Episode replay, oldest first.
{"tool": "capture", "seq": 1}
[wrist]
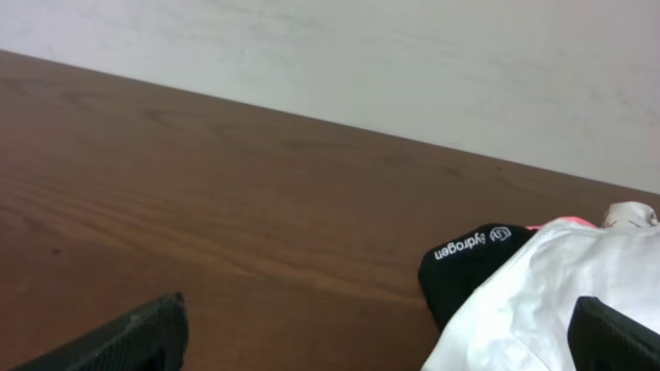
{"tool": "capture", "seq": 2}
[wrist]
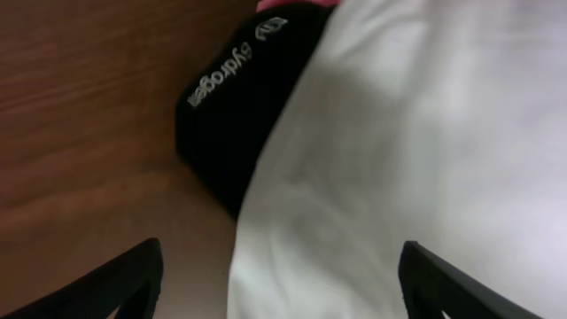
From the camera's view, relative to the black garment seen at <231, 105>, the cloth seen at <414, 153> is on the right.
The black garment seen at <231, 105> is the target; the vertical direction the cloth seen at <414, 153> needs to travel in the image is up.
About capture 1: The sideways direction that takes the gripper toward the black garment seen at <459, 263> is right.
